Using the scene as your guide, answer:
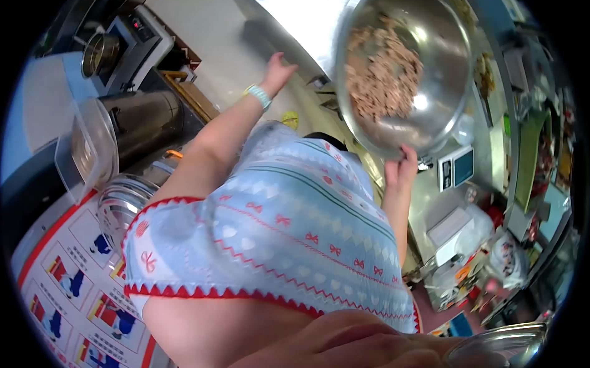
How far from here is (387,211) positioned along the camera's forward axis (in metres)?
0.394

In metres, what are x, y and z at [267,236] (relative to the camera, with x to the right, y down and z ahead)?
(-0.028, 0.053, 0.188)

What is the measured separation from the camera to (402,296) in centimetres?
20.2

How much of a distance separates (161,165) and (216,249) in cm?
41.7

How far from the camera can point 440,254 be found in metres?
0.652

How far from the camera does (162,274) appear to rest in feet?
0.380

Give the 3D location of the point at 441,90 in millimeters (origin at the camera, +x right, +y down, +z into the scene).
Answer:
(348, -224, 316)

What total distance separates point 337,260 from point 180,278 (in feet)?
0.552

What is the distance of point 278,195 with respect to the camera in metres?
0.224

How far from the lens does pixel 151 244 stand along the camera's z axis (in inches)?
4.96

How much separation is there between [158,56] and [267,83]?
871 millimetres

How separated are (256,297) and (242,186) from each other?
5.29 inches

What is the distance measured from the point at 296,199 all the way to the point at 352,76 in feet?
0.903

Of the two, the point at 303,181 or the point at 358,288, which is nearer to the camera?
the point at 358,288

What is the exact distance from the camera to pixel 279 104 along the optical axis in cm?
128.9

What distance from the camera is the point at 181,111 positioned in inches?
30.92

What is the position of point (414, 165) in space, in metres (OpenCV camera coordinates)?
(0.257, -0.041, 0.354)

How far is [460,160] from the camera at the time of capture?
0.542m

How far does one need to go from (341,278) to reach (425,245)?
880 mm
